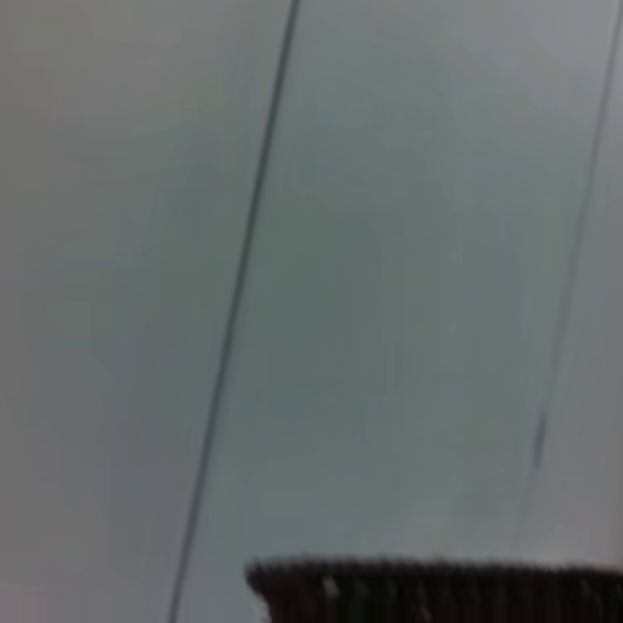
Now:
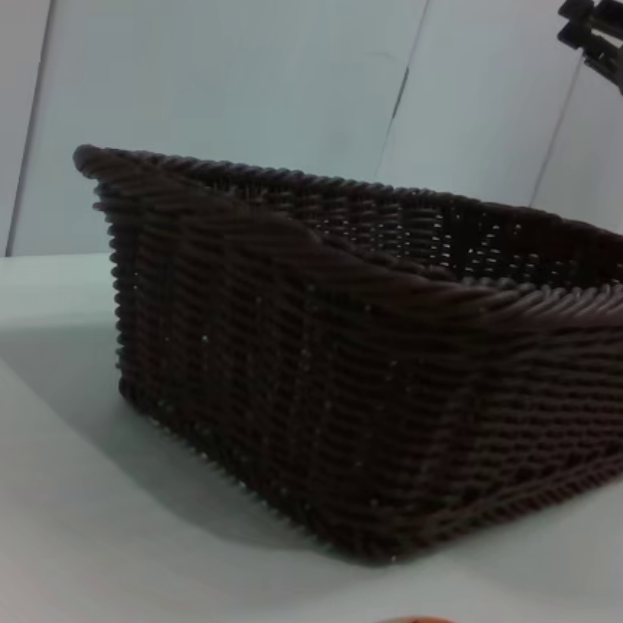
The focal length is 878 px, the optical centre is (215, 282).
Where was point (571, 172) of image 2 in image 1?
out of view
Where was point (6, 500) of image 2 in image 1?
out of view
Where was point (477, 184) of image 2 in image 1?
out of view
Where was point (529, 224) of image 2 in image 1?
out of view
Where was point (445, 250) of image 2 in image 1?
out of view
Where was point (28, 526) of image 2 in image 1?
out of view
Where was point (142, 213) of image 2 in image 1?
out of view
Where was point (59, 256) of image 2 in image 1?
out of view
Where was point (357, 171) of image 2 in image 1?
[519, 552]
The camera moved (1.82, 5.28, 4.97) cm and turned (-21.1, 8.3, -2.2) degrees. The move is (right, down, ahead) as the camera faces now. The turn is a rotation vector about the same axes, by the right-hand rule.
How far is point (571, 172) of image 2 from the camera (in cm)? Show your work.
Match in image 1: out of view, so can't triangulate
Depth by eye: about 127.3 cm
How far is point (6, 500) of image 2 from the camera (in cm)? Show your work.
Match in image 1: out of view, so can't triangulate
Depth by eye: about 39.4 cm
